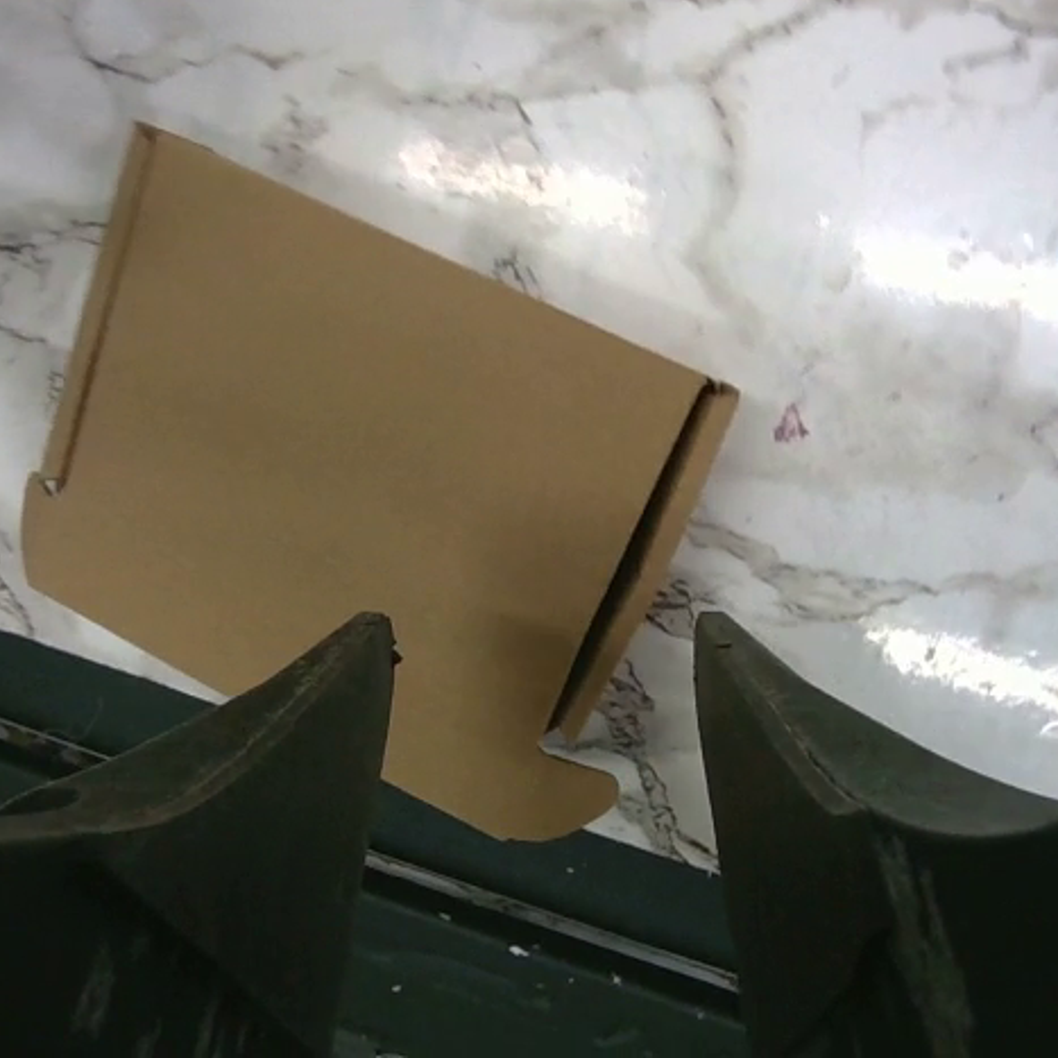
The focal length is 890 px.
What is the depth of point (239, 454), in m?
0.189
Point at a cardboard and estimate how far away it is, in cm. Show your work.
Position in the image: (322, 424)
Endpoints: (70, 365), (635, 622)
Span in pixels = sqrt((635 - 70)**2 + (622 - 365)**2) = 621 px
True span ~ 13.4 cm
Depth = focal length * true span / span in pixels = 890 * 13.4 / 621 = 19.2 cm
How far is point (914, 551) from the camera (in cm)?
19.5
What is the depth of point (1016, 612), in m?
0.193
